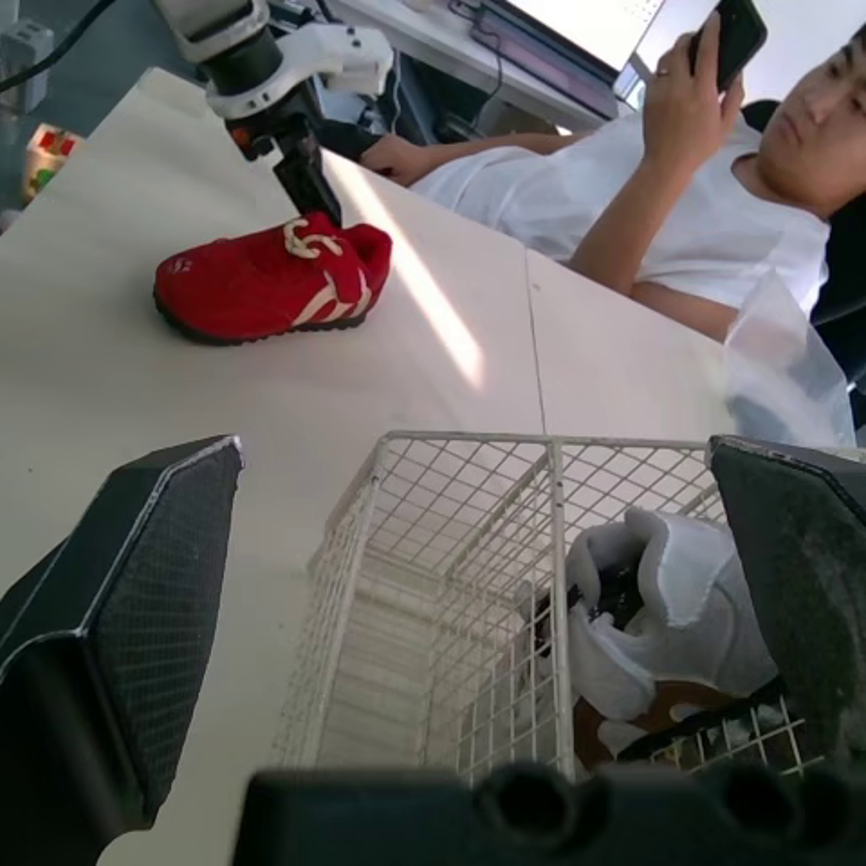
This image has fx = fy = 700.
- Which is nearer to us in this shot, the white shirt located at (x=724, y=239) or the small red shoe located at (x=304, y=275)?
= small red shoe
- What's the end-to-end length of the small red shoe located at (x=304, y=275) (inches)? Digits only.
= 6.1
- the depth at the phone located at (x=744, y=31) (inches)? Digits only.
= 25.4
